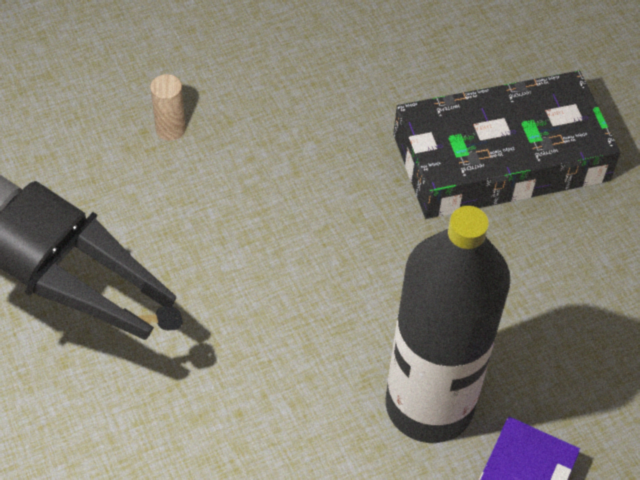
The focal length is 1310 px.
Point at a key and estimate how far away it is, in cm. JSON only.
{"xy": [165, 318], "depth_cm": 118.3}
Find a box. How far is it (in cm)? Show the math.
Position in the image: (504, 143)
Opposite edges: (404, 163), (605, 122)
Apparent size = √((605 − 404)² + (163 − 122)²) = 205 px
True size ≈ 22.1 cm
Depth = focal length × true size / apparent size = 1310 × 22.1 / 205 = 141.2 cm
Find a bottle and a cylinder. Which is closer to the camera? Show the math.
Bottle: pixel (446, 329), depth ≈ 107.3 cm
Cylinder: pixel (168, 107), depth ≈ 140.0 cm
Compare the depths: 107.3 < 140.0
Answer: bottle
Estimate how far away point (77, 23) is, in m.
1.541
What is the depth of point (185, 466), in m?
1.232
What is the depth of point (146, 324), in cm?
116.4
